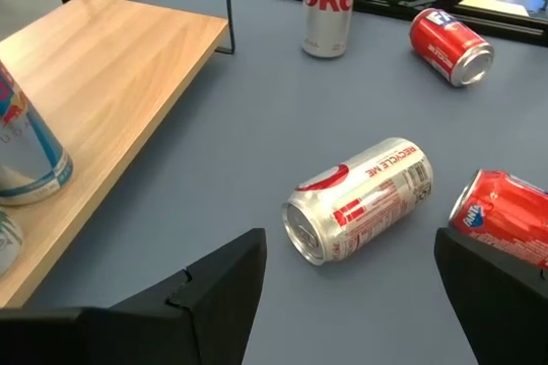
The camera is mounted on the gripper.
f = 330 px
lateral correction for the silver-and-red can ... right 0.02 m
